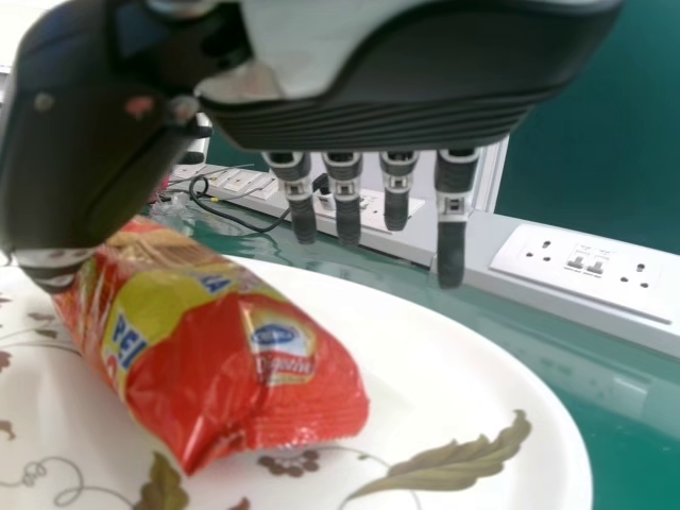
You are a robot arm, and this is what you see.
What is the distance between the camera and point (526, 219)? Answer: Around 45.2 cm.
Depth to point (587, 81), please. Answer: Around 39.0 cm.
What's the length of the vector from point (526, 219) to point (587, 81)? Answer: Around 17.8 cm.
